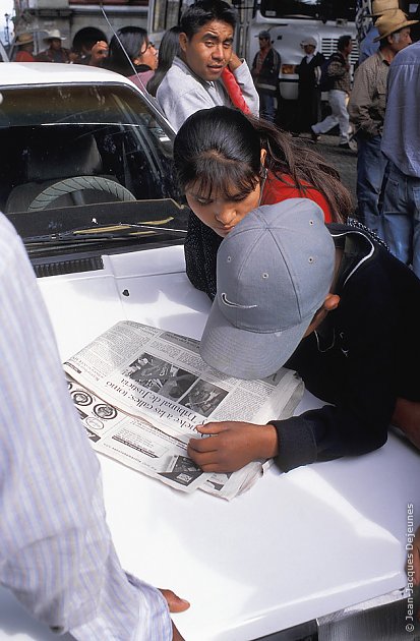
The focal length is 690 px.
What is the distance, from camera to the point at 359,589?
3.90 feet

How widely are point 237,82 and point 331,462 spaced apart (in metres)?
2.65

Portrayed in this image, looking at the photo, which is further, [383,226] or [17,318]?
[383,226]

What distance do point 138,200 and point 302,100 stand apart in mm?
7123

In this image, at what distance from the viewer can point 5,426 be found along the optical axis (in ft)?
2.23

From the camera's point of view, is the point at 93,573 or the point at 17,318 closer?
the point at 17,318

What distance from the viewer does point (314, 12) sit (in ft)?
30.3

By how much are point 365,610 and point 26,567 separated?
690 millimetres

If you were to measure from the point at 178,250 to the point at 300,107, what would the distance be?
7.27 meters

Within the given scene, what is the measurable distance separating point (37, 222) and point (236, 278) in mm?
1020

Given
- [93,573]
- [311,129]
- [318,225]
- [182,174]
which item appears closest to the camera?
[93,573]

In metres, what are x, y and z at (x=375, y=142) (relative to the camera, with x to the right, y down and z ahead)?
(1.17, -1.25, 4.86)

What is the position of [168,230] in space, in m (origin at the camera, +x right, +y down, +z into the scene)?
(-0.14, -0.29, 2.25)

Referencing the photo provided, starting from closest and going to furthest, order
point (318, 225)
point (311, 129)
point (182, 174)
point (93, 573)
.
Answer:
point (93, 573) < point (318, 225) < point (182, 174) < point (311, 129)

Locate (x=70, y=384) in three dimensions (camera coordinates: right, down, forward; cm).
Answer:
(-33, 15, 161)

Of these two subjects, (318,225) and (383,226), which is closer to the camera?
(318,225)

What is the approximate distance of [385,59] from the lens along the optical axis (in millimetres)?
4805

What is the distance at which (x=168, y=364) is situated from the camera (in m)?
1.69

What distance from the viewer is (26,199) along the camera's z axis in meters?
2.25

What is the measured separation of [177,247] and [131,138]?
1.82 feet

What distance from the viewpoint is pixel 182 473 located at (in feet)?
4.54

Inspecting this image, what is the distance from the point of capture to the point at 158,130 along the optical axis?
254 cm

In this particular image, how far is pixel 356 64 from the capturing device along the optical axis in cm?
870
